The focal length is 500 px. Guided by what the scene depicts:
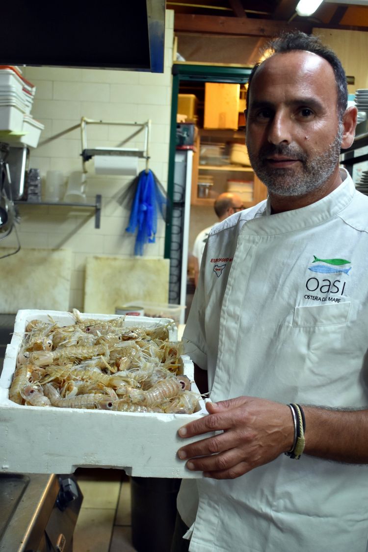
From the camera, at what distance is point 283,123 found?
1158 millimetres

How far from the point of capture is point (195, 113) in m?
5.29

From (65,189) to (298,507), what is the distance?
3.29m

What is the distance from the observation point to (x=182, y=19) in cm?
444

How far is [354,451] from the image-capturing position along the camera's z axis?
1.04 metres

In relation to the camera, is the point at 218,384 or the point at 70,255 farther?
the point at 70,255

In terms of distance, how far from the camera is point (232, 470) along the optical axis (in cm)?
93

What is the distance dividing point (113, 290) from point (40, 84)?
1.70 meters

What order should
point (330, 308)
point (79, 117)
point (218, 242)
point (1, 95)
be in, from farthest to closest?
point (79, 117), point (1, 95), point (218, 242), point (330, 308)

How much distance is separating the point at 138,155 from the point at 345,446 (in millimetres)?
2941

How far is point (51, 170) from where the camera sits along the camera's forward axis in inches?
154

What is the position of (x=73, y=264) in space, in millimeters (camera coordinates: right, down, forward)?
(-890, -91, 4012)

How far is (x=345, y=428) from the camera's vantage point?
103cm

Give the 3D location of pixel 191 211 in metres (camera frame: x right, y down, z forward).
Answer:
(0.08, -0.77, 5.92)

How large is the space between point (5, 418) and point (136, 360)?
0.33 metres

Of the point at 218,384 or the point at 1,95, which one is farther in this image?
the point at 1,95

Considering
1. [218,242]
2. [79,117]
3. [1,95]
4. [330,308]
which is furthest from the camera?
[79,117]

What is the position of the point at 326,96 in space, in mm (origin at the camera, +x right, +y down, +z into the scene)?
(337, -425, 1174)

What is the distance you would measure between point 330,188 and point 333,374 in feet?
1.50

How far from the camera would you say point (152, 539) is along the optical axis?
256 cm

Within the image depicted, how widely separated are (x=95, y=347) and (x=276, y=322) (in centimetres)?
42

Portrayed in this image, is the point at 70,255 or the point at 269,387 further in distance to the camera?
the point at 70,255

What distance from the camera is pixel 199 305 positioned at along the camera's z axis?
1484mm
